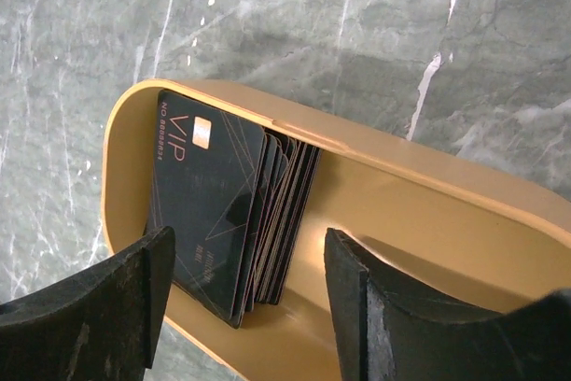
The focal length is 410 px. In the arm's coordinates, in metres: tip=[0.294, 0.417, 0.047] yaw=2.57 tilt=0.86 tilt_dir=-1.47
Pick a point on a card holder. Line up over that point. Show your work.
Card holder: at (470, 228)
Where the gripper would land: (259, 233)
Gap right in the image ≈ 0.068 m
Gap up in the image ≈ 0.008 m
Image right, in the arm's axes = (cos(yaw), sin(yaw)) = (cos(2.57), sin(2.57)) = (-0.841, 0.541)
Image up, in the arm's axes = (-sin(yaw), cos(yaw)) = (-0.541, -0.841)
Move = gap right · image right + gap up · image up = 0.068 · (-0.841, 0.541) + 0.008 · (-0.541, -0.841) = (-0.062, 0.030) m
Goal = tip + move = (0.294, 0.417) + (-0.062, 0.030) = (0.232, 0.447) m
Distance to move = √((-0.062)² + 0.030²) = 0.069 m
Lined up already (within 0.02 m)? 0.069 ≥ 0.02, so no
